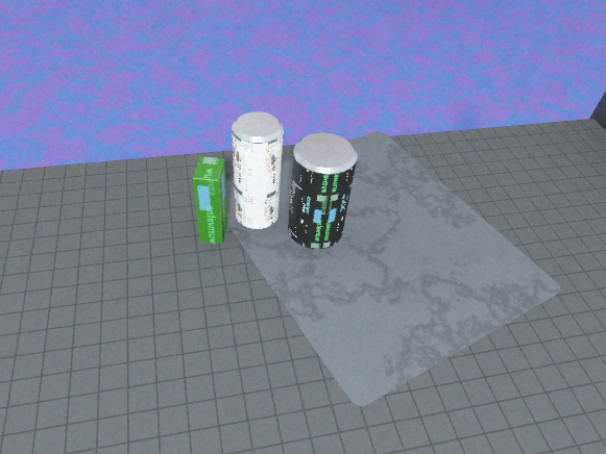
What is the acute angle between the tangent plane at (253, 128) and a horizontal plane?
0 degrees

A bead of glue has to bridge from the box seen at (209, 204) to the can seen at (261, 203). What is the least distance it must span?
1.0 cm

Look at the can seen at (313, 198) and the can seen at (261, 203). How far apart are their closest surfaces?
1.5 cm

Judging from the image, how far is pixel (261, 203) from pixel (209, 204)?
6.2 cm

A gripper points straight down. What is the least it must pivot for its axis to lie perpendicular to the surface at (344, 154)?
0 degrees

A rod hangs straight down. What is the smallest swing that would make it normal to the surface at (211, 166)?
0 degrees

